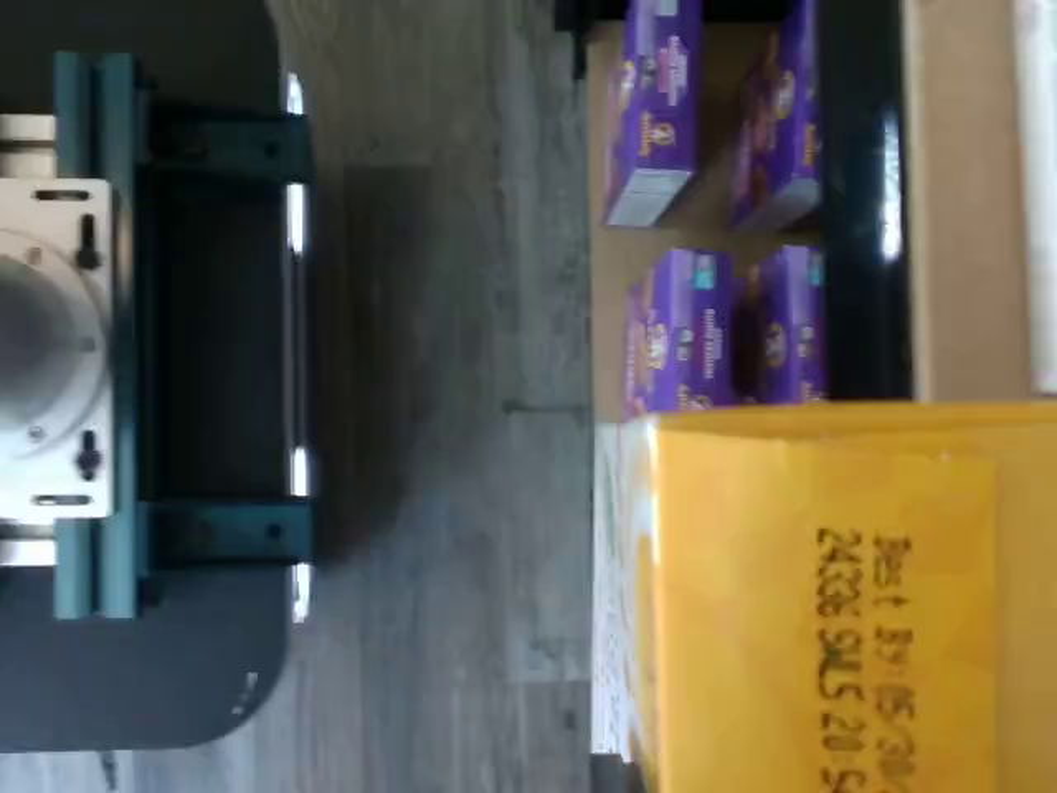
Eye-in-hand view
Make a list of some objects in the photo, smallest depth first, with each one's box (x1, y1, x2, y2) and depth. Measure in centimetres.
1. purple box: [624, 249, 740, 416], 71.6 cm
2. purple box: [606, 0, 702, 226], 71.7 cm
3. purple box: [758, 246, 826, 405], 73.0 cm
4. purple box: [732, 0, 821, 231], 78.1 cm

